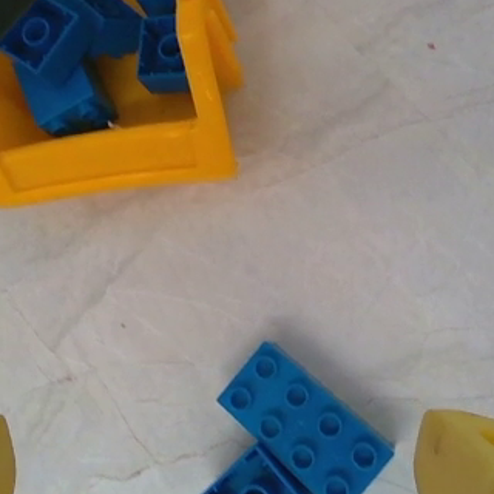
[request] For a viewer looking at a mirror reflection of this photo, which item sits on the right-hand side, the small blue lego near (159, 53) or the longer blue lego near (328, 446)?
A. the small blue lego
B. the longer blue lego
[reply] A.
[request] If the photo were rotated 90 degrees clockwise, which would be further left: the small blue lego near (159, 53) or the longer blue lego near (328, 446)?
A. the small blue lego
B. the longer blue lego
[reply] B.
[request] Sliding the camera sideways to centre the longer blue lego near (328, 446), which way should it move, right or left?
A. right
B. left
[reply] A.
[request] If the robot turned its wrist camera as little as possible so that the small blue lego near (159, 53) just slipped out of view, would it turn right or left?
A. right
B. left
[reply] A.
